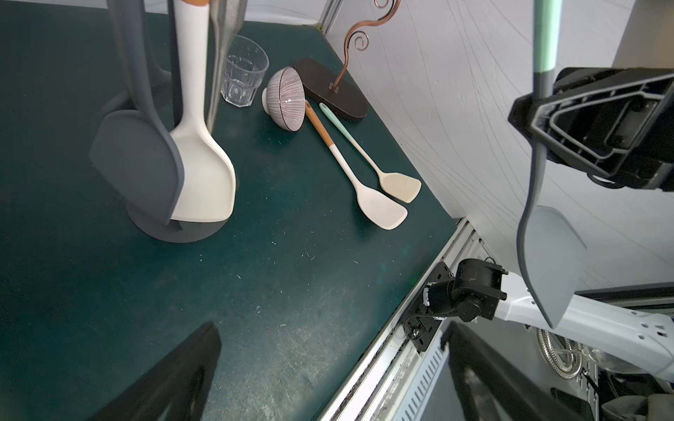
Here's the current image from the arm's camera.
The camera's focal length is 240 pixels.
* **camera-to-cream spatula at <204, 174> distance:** 237 mm
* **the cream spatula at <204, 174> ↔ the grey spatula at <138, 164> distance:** 54 mm
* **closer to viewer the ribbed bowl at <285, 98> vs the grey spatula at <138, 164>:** The grey spatula
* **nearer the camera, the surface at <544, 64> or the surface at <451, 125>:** The surface at <544, 64>
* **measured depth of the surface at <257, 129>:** 462 mm
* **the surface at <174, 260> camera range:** 315 mm
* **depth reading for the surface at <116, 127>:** 206 mm
